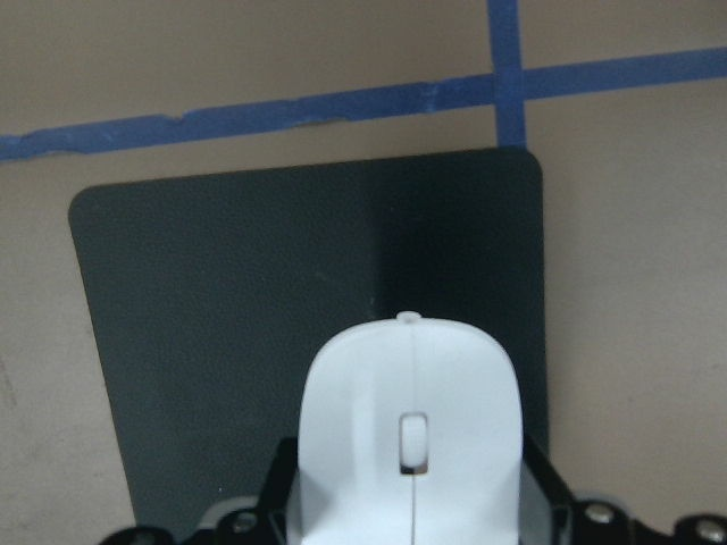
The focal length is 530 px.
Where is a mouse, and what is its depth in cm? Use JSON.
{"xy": [410, 432], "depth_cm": 13.5}
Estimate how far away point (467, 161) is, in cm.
18.2
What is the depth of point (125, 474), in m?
0.205
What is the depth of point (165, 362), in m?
0.195
